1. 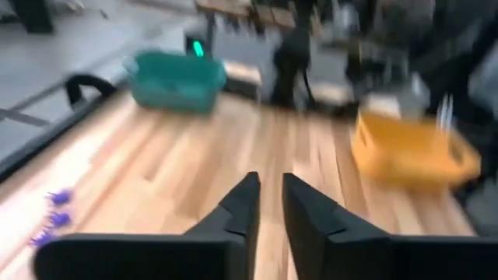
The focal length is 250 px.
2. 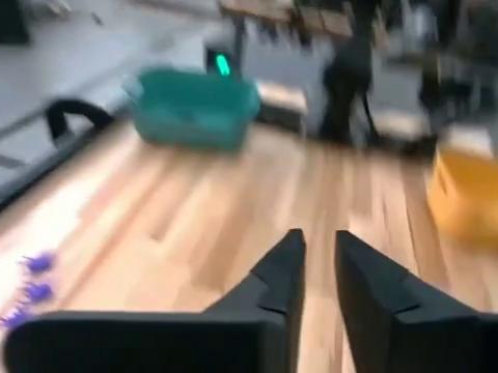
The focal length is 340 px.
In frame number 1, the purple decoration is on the left.
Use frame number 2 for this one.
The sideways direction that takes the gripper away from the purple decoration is right.
